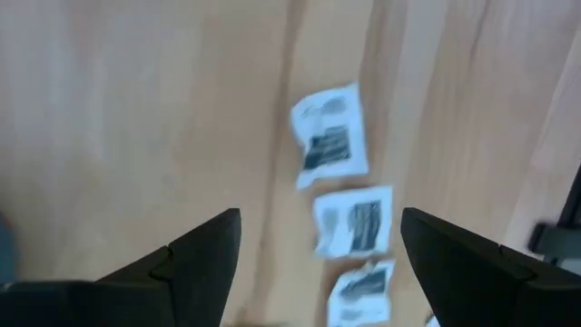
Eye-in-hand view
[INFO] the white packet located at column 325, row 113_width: 0.042 m
